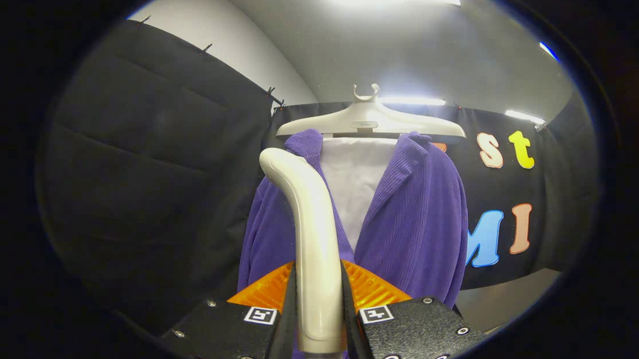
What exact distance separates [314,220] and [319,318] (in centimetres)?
7.6

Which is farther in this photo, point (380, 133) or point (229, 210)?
point (229, 210)

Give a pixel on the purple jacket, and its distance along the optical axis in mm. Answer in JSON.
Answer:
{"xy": [415, 218], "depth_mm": 219}

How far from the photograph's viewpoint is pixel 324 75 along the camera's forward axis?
2276 millimetres

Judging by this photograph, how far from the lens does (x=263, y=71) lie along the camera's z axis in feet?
5.117

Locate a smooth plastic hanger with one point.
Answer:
(369, 121)

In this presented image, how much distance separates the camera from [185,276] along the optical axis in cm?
55.9

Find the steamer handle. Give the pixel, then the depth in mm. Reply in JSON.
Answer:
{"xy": [312, 241], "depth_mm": 118}

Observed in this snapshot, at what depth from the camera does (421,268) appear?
198mm

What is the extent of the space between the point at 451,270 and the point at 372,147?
0.248 meters

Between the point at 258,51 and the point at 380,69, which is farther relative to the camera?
the point at 380,69

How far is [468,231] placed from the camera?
59.5 cm

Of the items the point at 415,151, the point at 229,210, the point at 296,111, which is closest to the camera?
the point at 415,151

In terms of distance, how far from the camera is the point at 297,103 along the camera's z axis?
226.3 centimetres

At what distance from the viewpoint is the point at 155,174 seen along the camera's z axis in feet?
1.613

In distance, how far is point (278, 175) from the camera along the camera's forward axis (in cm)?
16.1

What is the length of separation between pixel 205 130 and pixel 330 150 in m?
0.673

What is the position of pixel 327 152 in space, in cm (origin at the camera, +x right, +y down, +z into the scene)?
(1.4, -5.2, 30.8)

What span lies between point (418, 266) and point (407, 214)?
84 millimetres

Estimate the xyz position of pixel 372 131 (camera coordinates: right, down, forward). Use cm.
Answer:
(9.2, -9.5, 30.7)
